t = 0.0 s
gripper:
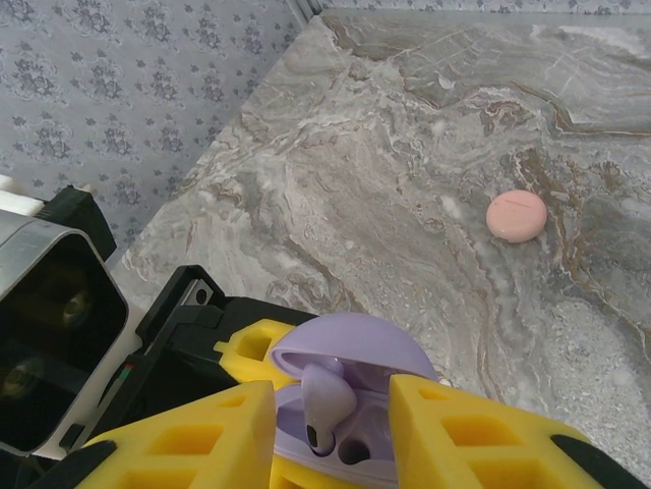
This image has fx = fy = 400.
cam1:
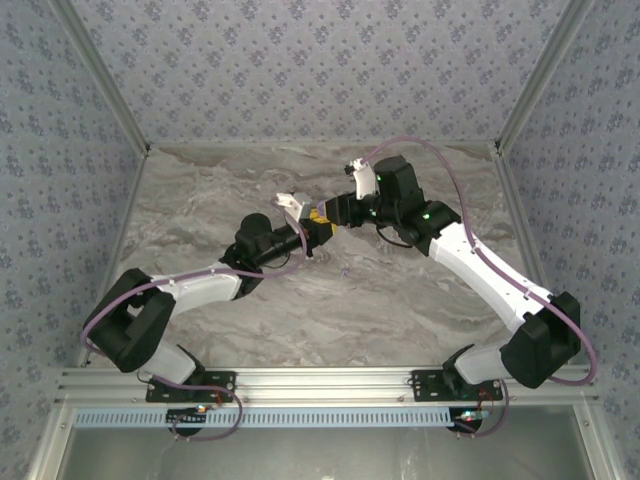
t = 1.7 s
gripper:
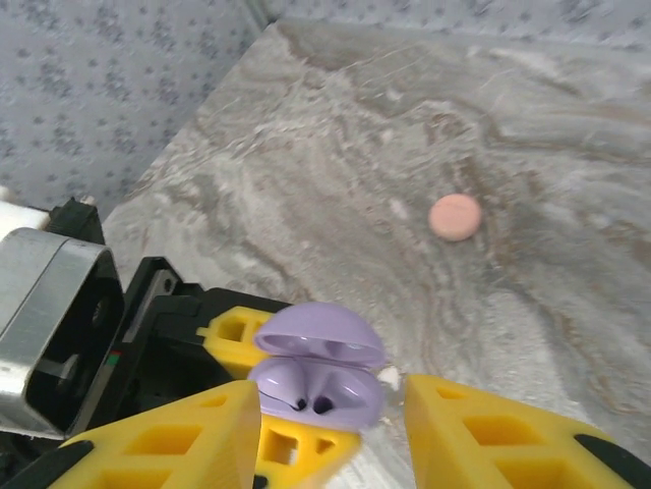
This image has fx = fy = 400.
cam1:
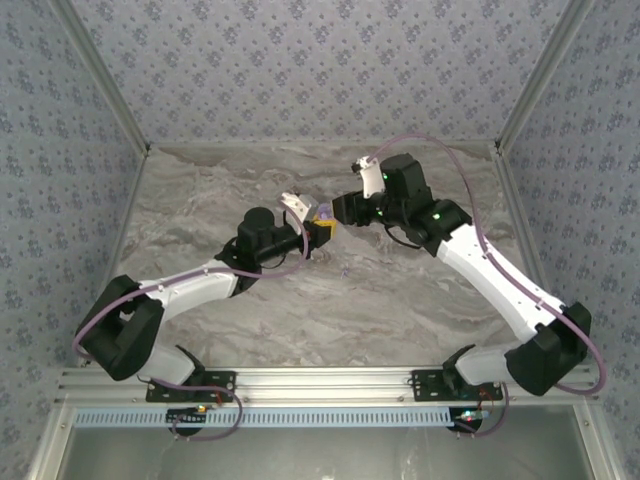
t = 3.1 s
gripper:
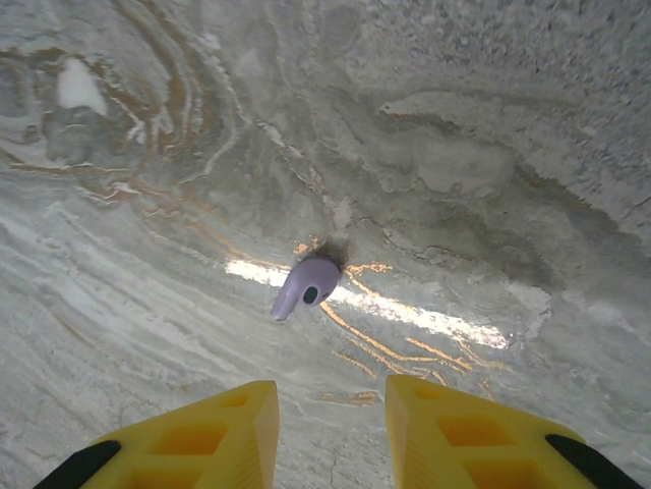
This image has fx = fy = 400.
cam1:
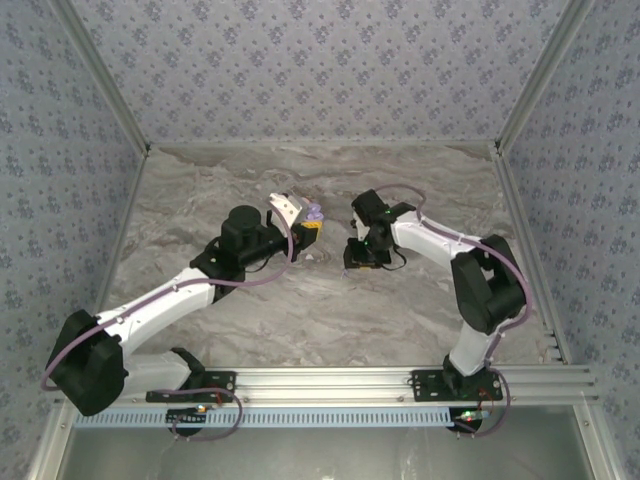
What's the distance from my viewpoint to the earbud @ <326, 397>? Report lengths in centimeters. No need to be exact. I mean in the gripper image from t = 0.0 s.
11cm from the camera.
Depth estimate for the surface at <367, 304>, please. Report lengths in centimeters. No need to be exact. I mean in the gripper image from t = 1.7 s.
About 40cm from the camera.
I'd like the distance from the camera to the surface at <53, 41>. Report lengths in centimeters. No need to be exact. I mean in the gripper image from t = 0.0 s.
I'd say 51cm.
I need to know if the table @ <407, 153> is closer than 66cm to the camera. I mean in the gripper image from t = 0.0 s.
Yes
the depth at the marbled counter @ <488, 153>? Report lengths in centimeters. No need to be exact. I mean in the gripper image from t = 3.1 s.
Estimated at 11cm.
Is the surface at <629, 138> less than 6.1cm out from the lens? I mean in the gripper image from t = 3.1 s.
No
